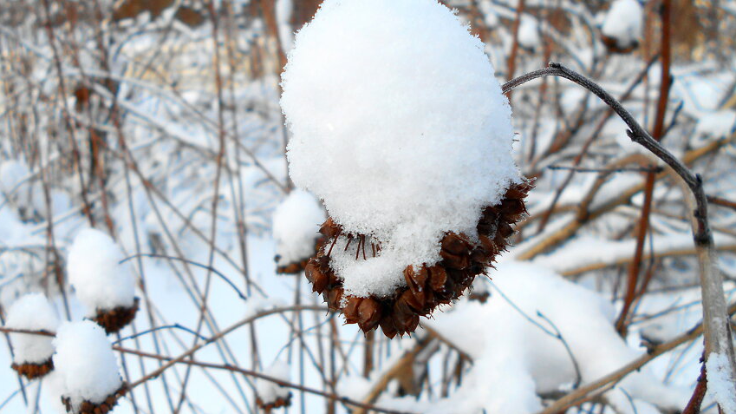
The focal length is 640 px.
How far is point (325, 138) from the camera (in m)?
0.13
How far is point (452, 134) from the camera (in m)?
0.12
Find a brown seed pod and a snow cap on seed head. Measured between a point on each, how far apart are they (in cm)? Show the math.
Brown seed pod: pixel (418, 278), depth ≈ 12.5 cm
Snow cap on seed head: pixel (394, 125), depth ≈ 12.5 cm
Difference across the image ≈ 3.0 cm
Depth difference = 12.5 - 12.5 = 0.0 cm
Straight-line distance = √(difference across the image² + depth difference²) = √(3.0² + 0.0²) = 3.0 cm
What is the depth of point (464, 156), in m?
0.12
